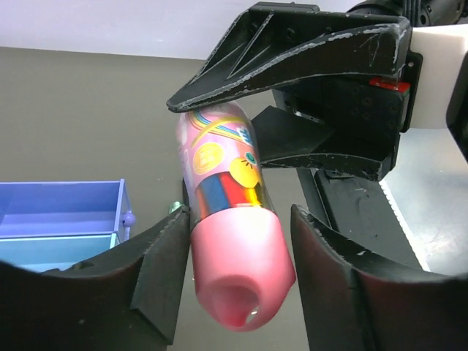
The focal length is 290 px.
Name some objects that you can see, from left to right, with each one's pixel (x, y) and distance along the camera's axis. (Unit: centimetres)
1. purple plastic drawer: [36, 209], 38.6 cm
2. light blue plastic drawer: [44, 226], 38.3 cm

